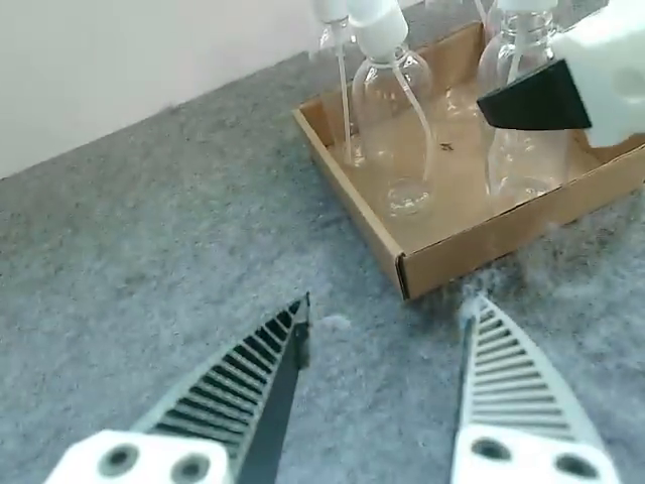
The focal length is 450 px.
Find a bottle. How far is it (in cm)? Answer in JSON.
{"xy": [393, 81], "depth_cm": 21.7}
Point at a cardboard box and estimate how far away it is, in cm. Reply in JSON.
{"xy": [465, 232], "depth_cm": 21.4}
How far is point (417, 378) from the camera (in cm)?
21.8
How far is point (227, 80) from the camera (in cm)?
42.9
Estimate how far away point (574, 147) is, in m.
0.278
